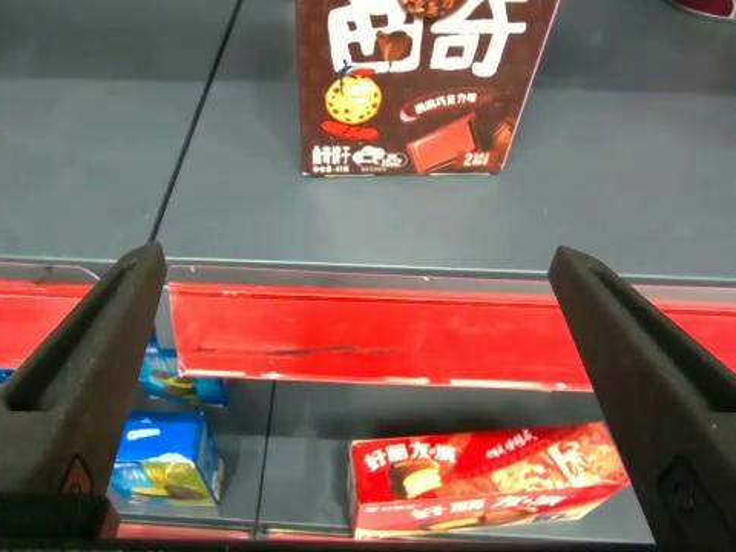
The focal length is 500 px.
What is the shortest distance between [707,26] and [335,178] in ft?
0.871

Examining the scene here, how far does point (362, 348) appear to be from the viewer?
0.205 m

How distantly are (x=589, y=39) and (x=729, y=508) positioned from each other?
30.3 cm

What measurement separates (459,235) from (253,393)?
464mm

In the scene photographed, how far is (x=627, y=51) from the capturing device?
0.993 feet

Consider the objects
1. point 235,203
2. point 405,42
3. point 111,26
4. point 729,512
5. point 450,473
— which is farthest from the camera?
point 450,473

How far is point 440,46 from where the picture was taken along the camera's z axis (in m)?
0.185

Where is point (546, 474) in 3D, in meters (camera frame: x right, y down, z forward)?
(0.159, 0.178, 0.464)

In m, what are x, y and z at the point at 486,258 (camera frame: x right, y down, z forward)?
(0.047, -0.007, 0.204)

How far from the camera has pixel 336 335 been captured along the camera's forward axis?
20.3 centimetres

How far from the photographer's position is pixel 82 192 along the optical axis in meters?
0.218

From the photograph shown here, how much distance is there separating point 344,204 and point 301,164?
27 millimetres

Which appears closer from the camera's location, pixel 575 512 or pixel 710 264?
pixel 710 264

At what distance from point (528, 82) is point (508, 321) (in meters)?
0.093

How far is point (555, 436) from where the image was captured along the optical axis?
0.483 metres

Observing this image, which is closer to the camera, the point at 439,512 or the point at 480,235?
the point at 480,235

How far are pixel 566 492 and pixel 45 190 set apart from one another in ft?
1.555

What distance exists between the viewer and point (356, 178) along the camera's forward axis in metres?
0.229

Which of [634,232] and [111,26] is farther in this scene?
[111,26]

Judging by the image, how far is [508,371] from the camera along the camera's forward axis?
0.210 metres

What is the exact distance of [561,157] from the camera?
243 mm

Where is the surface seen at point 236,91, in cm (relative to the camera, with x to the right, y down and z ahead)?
(-7.2, -10.2, 27.0)

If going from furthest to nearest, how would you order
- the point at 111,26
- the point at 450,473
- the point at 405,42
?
the point at 450,473 > the point at 111,26 > the point at 405,42
